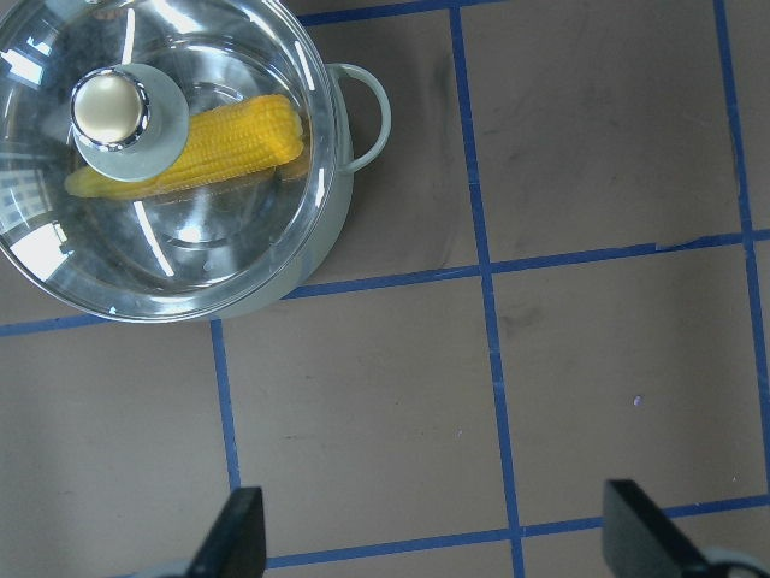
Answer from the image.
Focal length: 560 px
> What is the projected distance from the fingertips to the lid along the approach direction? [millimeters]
Looks like 149 millimeters.
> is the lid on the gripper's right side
nope
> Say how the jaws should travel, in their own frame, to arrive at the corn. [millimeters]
Estimate: 112 millimeters left, 143 millimeters up and 248 millimeters forward.
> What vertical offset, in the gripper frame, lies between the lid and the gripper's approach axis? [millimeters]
Roughly 154 millimeters up.
